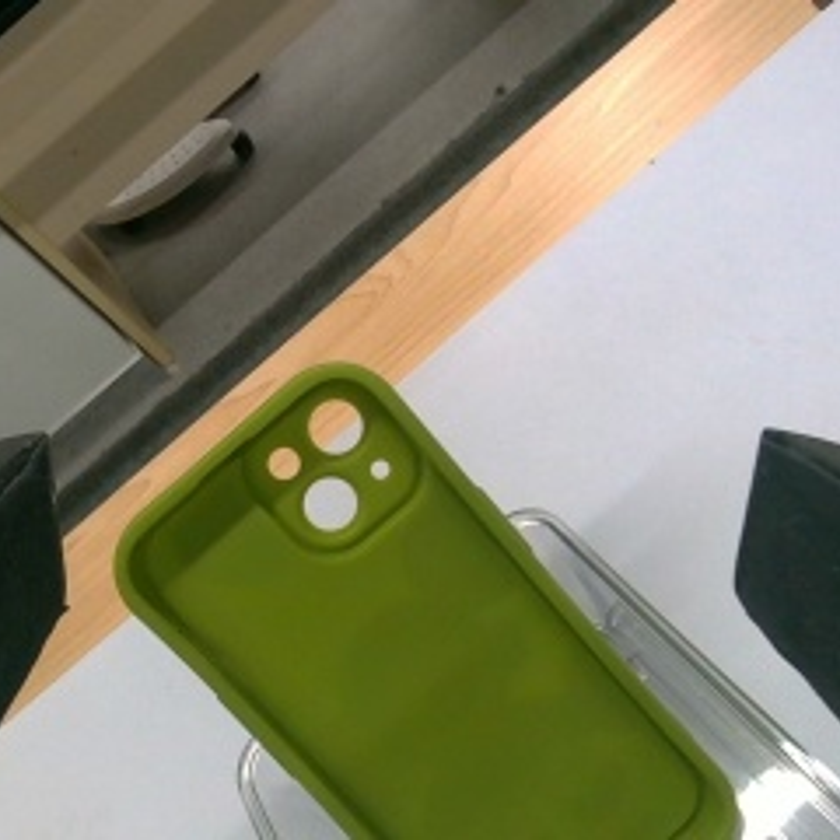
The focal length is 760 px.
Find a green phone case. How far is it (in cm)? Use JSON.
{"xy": [383, 638], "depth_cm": 18.1}
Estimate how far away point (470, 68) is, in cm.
155.9
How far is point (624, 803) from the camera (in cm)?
18.7
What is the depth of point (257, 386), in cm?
40.4
